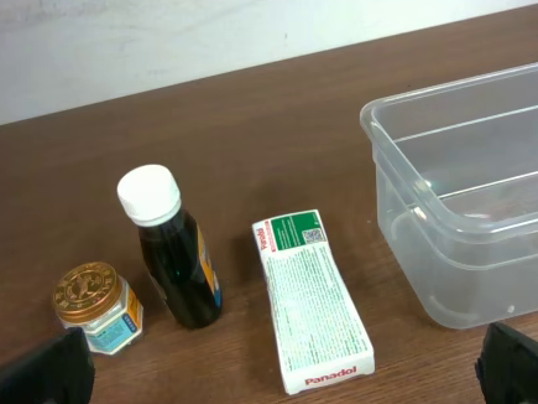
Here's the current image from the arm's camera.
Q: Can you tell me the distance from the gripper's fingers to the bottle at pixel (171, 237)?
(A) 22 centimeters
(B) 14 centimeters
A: B
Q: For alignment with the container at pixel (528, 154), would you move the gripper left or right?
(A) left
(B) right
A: B
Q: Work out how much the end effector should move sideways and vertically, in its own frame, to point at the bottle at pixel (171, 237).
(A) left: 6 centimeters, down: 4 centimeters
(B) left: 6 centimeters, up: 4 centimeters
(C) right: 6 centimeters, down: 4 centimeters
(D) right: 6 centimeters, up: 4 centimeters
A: A
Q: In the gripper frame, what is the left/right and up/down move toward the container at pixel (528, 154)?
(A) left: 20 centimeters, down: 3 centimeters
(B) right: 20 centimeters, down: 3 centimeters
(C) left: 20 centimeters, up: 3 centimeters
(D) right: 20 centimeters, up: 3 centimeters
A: B
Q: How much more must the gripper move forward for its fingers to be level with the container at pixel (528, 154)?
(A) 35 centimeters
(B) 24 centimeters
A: B
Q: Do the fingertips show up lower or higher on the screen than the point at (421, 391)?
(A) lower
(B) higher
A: B
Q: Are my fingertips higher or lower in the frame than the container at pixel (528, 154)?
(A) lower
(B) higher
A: A
